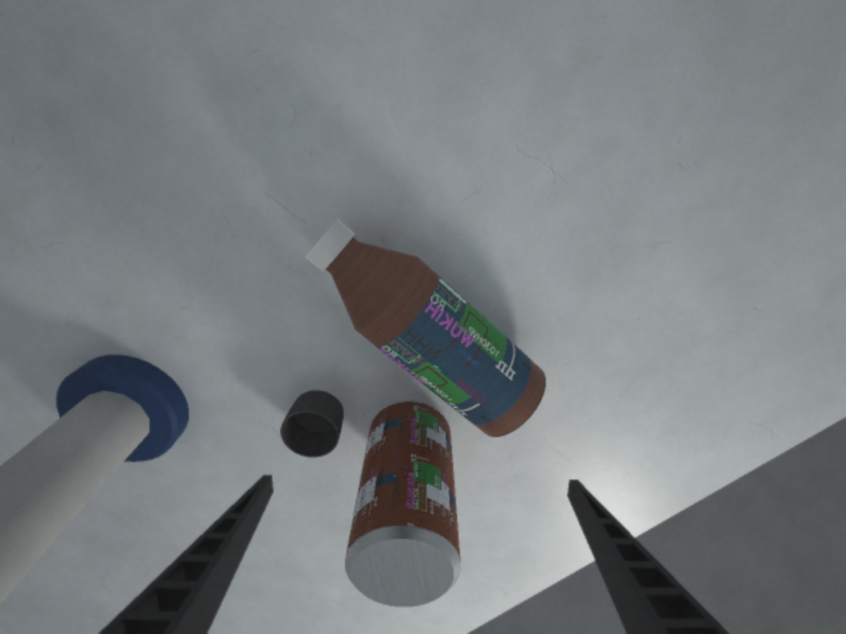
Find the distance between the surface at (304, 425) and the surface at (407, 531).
149 mm.
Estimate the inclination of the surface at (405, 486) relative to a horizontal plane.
90 degrees.
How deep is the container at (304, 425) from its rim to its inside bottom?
26 mm.
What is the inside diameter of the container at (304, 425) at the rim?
41 mm.
